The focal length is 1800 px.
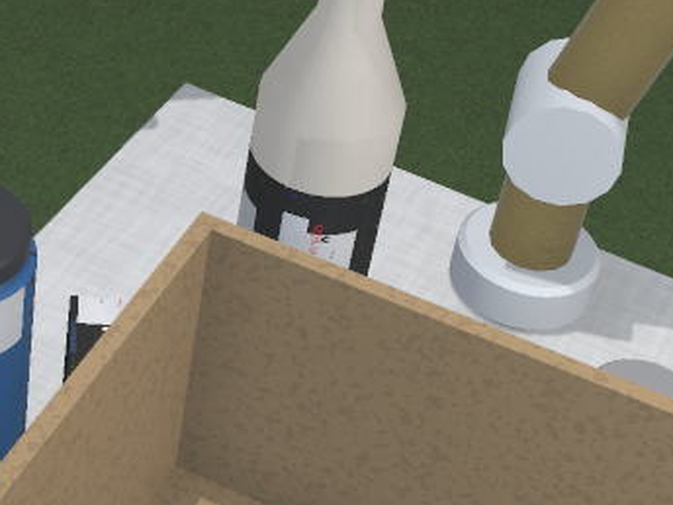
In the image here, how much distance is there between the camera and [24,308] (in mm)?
878

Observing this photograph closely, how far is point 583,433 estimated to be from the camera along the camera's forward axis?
837 millimetres

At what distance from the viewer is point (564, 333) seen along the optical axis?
3.602ft

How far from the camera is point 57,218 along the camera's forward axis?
110.3cm

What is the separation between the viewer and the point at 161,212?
112.3cm

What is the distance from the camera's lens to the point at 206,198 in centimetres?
114.0

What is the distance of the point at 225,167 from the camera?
1168 mm

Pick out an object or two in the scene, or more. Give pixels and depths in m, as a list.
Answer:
- bottle (333, 102): 0.890 m

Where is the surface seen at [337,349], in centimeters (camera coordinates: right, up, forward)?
(0.0, -4.7, 86.7)

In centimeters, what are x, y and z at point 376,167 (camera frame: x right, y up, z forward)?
(2.0, 4.3, 92.0)

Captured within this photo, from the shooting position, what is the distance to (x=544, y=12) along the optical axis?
2.875 meters
